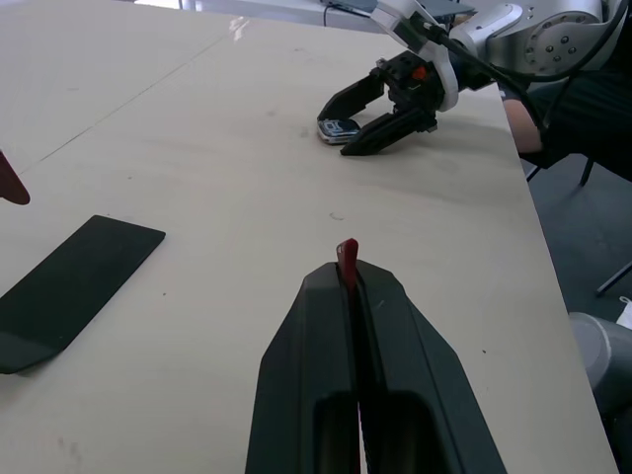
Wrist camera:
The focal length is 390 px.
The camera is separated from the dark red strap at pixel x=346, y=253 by 8.7cm.
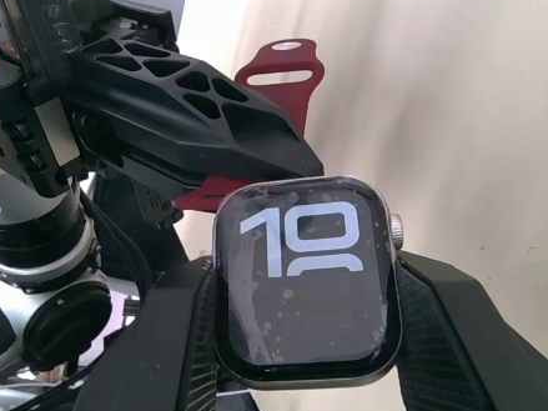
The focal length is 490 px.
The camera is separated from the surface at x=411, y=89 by 18.6cm.
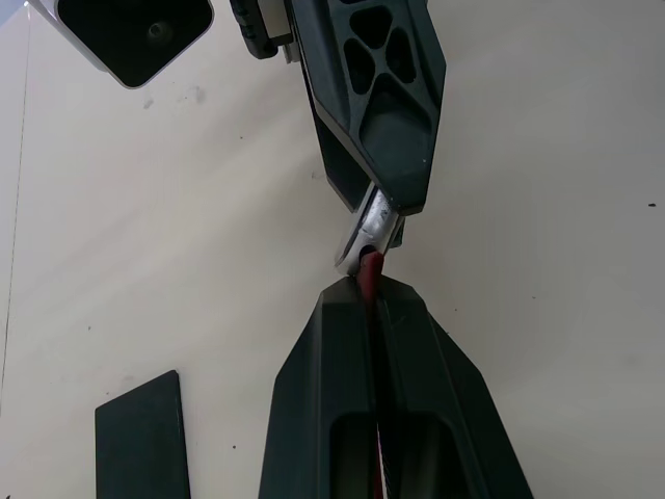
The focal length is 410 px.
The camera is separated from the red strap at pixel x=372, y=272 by 8.5cm.
